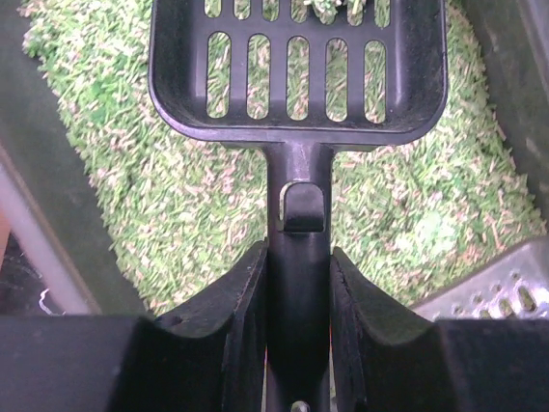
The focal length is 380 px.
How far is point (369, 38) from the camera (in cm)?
15.7
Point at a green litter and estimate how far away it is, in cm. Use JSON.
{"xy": [425, 209], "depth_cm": 20.1}
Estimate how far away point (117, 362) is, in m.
0.036
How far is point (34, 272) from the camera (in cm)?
24.9
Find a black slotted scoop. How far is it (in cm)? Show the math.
Position in the image: (299, 149)
Endpoints: (298, 22), (298, 400)
Apparent size = 400 − 22 = 378 px
True size ≈ 14.2 cm
Depth = focal length × true size ÷ apparent size = 380 × 14.2 ÷ 378 = 14.3 cm
